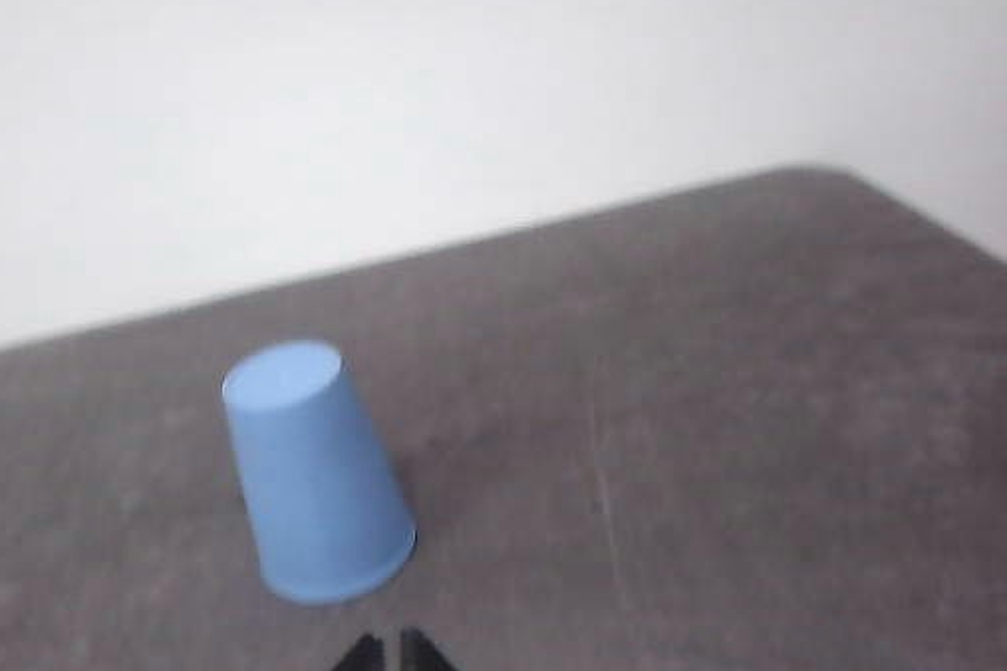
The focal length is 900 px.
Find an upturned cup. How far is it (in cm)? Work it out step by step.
Pixel: (312, 473)
Edges: (289, 343), (350, 597)
Span in pixels = sqrt((350 - 289)**2 + (597 - 343)**2) = 261 px
Real span ~ 12.6 cm
Depth = focal length * real span / span in pixels = 900 * 12.6 / 261 = 43.4 cm
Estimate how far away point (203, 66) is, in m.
0.666
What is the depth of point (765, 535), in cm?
41.3
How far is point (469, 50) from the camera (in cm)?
67.1
